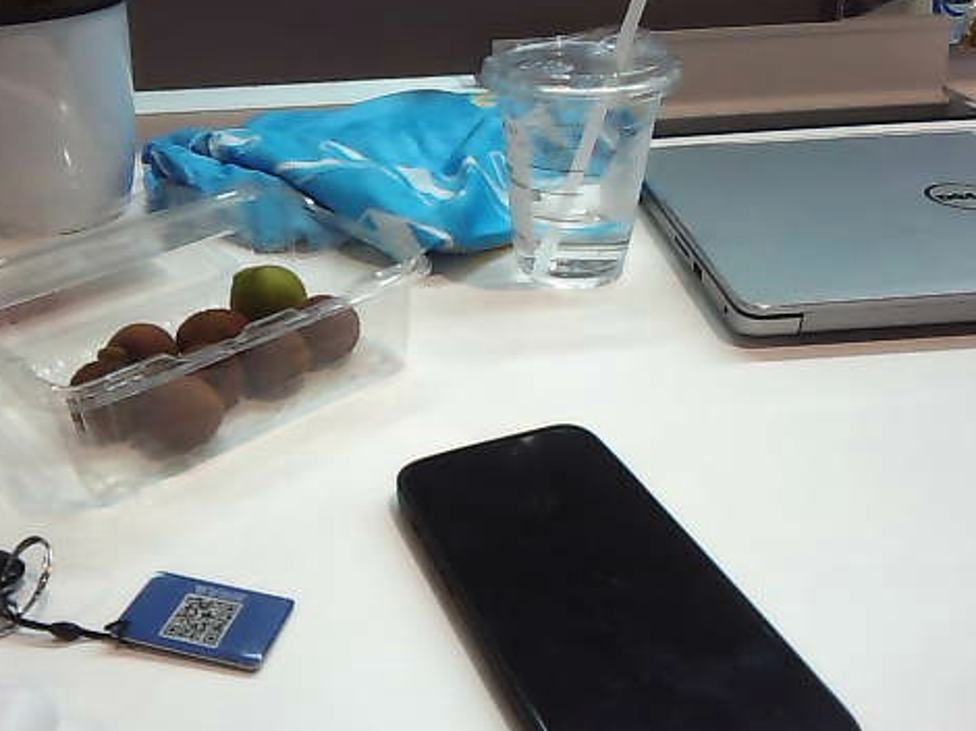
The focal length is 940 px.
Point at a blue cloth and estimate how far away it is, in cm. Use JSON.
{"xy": [405, 165], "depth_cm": 56.9}
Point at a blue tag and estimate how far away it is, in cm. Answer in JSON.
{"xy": [194, 617], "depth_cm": 29.6}
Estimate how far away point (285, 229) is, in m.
0.543
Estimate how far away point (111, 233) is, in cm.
50.3
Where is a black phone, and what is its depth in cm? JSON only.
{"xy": [678, 725], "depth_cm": 25.3}
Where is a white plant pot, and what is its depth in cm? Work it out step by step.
Position in the image: (28, 102)
Edge pixels: (8, 25), (39, 231)
Span in pixels = sqrt((39 - 8)**2 + (231 - 25)**2) = 208 px
True span ~ 12.1 cm
Depth = focal length * true span / span in pixels = 940 * 12.1 / 208 = 54.7 cm
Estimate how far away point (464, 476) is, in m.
0.344
